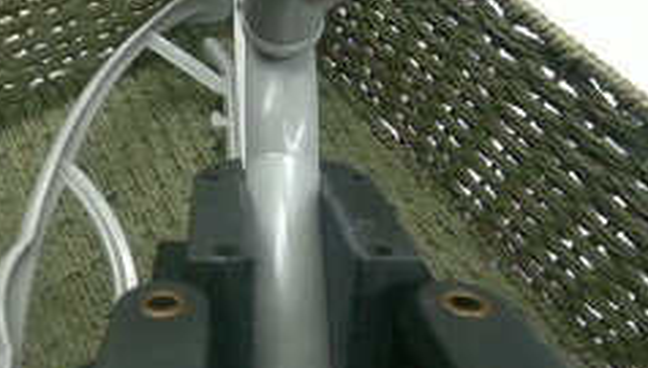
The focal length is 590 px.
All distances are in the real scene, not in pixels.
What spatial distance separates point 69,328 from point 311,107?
0.187m

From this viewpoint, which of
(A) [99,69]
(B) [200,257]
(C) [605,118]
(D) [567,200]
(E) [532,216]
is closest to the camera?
(B) [200,257]

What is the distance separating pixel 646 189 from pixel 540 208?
4.9cm

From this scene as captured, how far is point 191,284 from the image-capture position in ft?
0.251

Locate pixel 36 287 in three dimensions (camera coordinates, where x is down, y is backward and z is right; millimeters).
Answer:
(48, -254, -131)

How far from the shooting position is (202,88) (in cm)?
32.6

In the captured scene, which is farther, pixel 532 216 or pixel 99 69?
pixel 99 69

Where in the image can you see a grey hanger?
(279, 181)

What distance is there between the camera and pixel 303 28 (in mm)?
109

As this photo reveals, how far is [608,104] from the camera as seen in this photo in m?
0.210

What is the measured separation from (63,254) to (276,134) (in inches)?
7.68

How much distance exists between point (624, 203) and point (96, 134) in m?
0.238

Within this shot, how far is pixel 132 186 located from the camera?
28.7cm

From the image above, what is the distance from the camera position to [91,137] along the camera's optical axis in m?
0.299

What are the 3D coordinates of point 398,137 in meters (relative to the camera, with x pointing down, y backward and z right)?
(-0.025, -0.321, 0.038)

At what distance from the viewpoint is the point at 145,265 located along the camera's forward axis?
0.878 feet

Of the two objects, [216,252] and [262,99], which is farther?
[262,99]

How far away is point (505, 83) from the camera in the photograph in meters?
0.242
